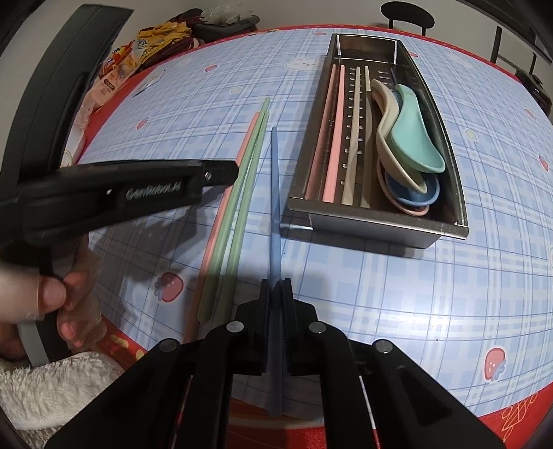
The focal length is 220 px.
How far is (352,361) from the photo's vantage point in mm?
58

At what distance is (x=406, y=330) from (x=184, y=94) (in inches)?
15.76

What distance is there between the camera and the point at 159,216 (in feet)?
0.59

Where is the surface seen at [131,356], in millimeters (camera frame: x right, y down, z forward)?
(-125, 112, 129)

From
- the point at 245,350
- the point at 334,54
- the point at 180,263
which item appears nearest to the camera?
the point at 245,350

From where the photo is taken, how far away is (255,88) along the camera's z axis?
0.772 ft

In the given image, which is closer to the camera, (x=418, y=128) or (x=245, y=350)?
(x=245, y=350)

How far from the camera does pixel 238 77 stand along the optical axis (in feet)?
0.86

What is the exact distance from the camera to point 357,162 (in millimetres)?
151

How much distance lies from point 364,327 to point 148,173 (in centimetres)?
13.1

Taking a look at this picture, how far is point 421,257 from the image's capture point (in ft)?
0.38

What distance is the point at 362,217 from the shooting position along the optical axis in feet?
0.31

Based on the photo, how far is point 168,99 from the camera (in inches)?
11.57

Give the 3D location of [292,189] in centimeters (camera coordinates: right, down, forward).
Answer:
(0.8, -1.8, 11.0)

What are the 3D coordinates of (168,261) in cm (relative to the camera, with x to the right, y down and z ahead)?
(-8.7, 3.0, 15.8)

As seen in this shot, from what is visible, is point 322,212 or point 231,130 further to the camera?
point 231,130

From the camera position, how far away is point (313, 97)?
0.20 metres

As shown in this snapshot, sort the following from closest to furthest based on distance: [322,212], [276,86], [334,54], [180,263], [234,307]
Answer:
[322,212] < [234,307] < [180,263] < [334,54] < [276,86]

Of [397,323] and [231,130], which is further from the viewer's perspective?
[231,130]

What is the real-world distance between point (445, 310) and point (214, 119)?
0.28 m

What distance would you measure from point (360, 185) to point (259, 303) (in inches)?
4.07

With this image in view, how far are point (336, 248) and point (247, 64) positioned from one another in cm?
32.5

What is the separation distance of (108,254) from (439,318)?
296mm
